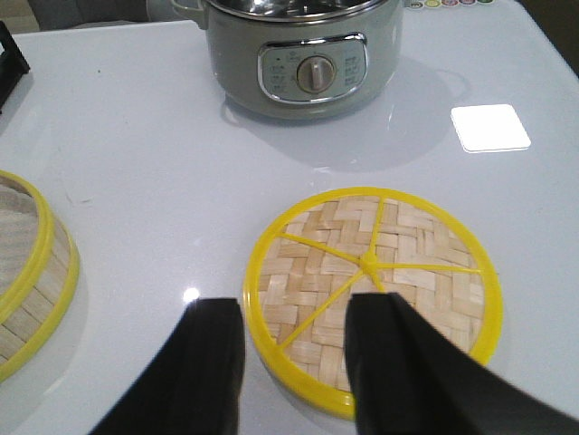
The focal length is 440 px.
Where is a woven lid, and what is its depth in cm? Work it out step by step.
Position in the image: (345, 242)
Opposite edges: (253, 339), (481, 245)
Span in pixels = sqrt((481 - 253)**2 + (339 - 245)**2) = 247 px
True span ~ 22.0 cm
Depth = focal length * true span / span in pixels = 440 * 22.0 / 247 = 39.2 cm
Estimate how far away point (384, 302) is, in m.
0.109
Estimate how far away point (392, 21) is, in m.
0.498
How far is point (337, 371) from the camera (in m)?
0.336
